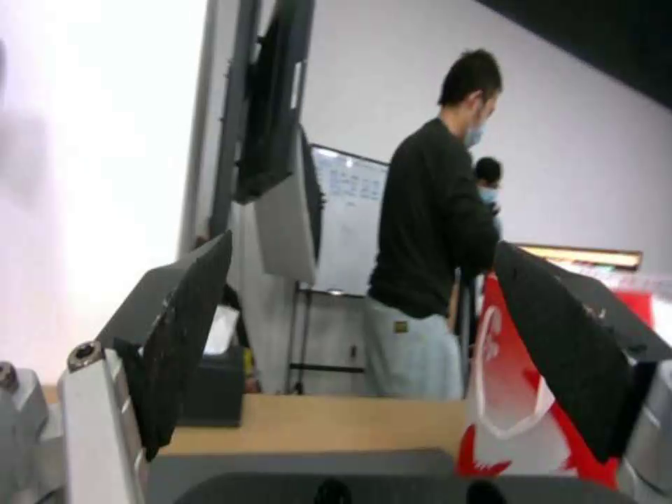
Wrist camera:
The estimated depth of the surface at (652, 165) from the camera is 13.9 ft.
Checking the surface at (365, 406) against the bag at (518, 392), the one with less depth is the bag at (518, 392).
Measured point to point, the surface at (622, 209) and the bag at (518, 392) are 16.3 ft apart.
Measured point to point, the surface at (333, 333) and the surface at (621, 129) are 13.1 ft apart.
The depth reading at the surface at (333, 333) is 10.5 ft.
